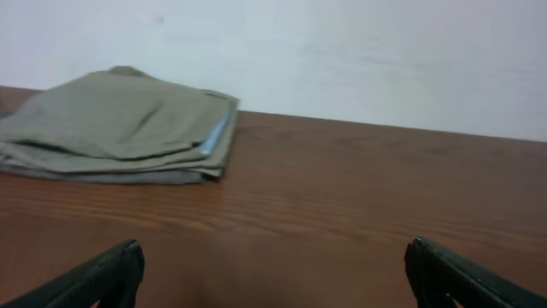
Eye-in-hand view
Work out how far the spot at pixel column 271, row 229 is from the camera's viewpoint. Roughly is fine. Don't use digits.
Thirty-three centimetres.

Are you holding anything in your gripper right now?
No, my gripper is open and empty.

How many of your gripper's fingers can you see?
Two of my gripper's fingers are visible.

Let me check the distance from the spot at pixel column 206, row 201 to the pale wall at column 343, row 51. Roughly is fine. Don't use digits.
Thirty-nine centimetres.

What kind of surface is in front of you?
It is a brown surface that looks like a wooden tabletop.

